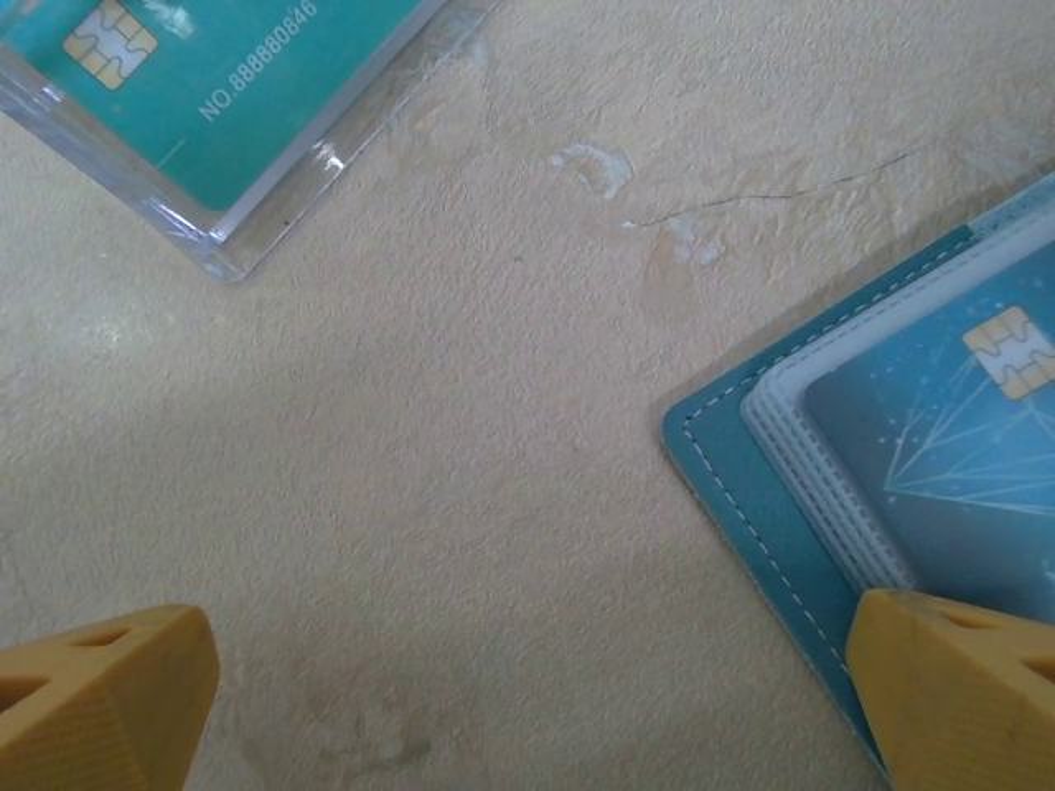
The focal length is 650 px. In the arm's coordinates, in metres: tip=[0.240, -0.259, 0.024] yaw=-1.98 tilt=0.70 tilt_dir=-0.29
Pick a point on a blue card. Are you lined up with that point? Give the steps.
Blue card: pixel (935, 419)
Spot straight below the gripper: (532, 618)
Offset right in the picture ≈ 0.059 m
Offset up in the picture ≈ 0.029 m
Picture right, in the arm's axes = (cos(yaw), sin(yaw)) = (cos(-1.98), sin(-1.98)) = (-0.398, -0.917)
Picture up, in the arm's axes = (-sin(yaw), cos(yaw)) = (0.917, -0.398)
Move = offset right · picture right + offset up · picture up = 0.059 · (-0.398, -0.917) + 0.029 · (0.917, -0.398) = (0.003, -0.066) m
Goal = tip + move = (0.240, -0.259) + (0.003, -0.066) = (0.243, -0.325) m
Distance to move = √(0.003² + (-0.066)²) = 0.066 m
Lined up (within 0.02 m)? 0.066 ≥ 0.02, so no
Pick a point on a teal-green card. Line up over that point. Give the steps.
Teal-green card: pixel (210, 86)
Spot straight below the gripper: (532, 618)
Offset right in the picture ≈ -0.052 m
Offset up in the picture ≈ 0.085 m
Picture right, in the arm's axes = (cos(yaw), sin(yaw)) = (cos(-1.98), sin(-1.98)) = (-0.398, -0.917)
Picture up, in the arm's axes = (-sin(yaw), cos(yaw)) = (0.917, -0.398)
Move = offset right · picture right + offset up · picture up = -0.052 · (-0.398, -0.917) + 0.085 · (0.917, -0.398) = (0.099, 0.014) m
Goal = tip + move = (0.240, -0.259) + (0.099, 0.014) = (0.339, -0.245) m
Distance to move = √(0.099² + 0.014²) = 0.100 m
Lined up before moving (within 0.02 m)? 0.100 ≥ 0.02, so no
